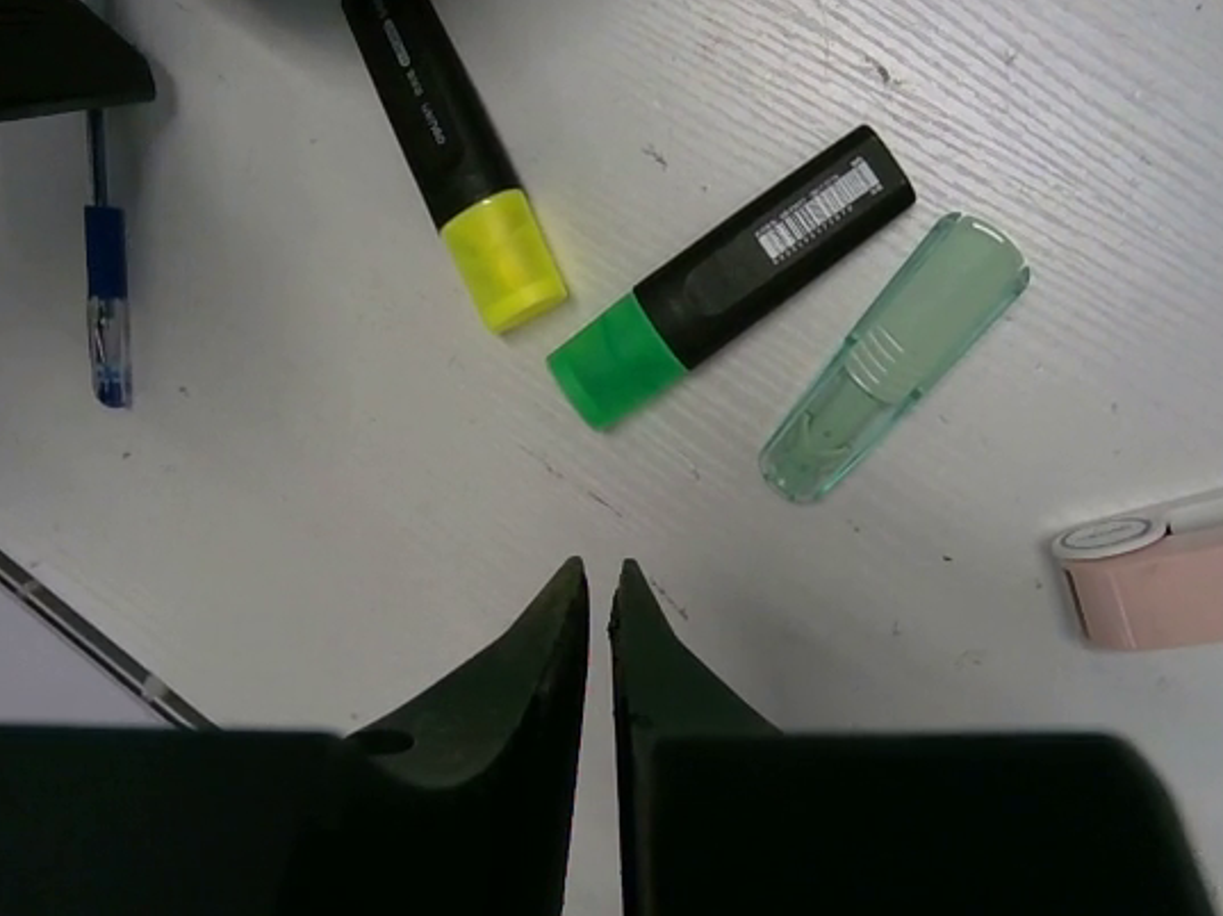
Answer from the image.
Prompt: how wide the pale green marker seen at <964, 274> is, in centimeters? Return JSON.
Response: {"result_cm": 2.4}

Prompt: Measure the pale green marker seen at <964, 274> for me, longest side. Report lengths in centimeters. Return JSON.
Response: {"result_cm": 8.5}

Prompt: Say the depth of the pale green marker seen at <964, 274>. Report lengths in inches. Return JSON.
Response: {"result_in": 8.5}

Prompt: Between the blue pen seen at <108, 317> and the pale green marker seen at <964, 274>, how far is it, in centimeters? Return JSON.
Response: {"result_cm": 27.0}

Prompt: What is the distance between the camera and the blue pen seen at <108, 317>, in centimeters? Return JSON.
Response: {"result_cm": 29.7}

